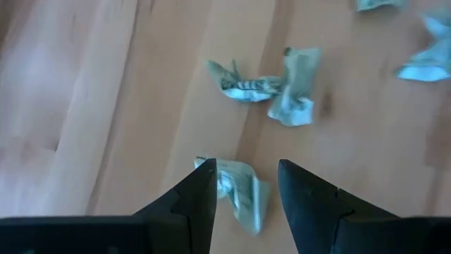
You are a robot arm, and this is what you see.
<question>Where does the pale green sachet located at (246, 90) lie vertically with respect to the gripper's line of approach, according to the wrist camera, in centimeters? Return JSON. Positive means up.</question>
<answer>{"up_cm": 3}</answer>
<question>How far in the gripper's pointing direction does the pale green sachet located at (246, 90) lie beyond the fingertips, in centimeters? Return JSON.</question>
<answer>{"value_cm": 4}</answer>
